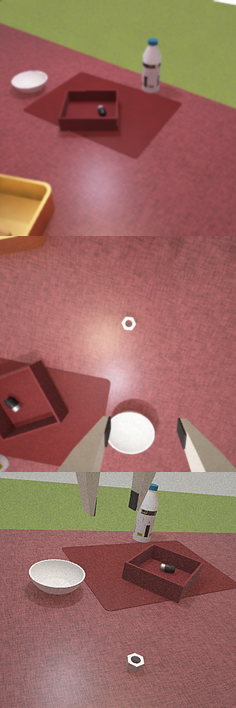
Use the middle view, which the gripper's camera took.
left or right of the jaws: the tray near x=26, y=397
Left.
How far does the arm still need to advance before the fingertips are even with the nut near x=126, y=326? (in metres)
Roughly 0.221m.
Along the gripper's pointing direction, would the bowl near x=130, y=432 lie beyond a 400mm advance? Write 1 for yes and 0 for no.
0
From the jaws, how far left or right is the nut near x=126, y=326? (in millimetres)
Roughly 30mm left.
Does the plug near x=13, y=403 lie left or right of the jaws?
Left, that's it.
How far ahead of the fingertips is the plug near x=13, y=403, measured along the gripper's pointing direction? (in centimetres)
Still 22.3cm.
